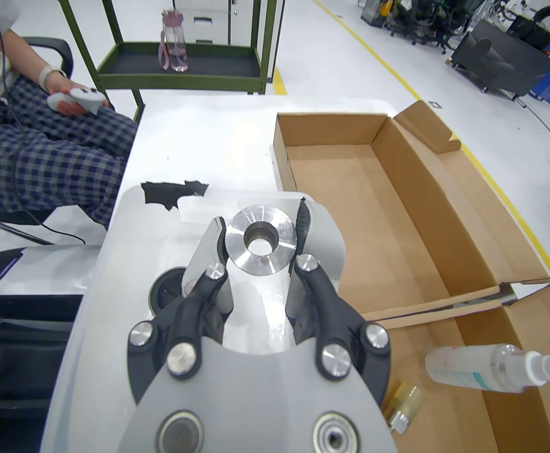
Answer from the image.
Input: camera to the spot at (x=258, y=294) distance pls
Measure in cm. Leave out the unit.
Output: 25.7
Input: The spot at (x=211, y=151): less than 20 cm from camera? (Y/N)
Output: N
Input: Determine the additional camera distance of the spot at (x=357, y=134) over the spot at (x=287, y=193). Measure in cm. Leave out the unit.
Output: 17.3
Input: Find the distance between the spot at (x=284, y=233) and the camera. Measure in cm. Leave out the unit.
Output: 11.1
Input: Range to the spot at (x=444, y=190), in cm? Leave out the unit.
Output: 27.8
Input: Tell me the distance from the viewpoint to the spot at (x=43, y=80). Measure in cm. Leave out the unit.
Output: 43.2
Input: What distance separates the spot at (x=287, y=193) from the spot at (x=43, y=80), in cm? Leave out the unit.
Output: 64.8
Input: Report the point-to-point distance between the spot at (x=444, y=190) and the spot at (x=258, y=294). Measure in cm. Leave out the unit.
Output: 29.9
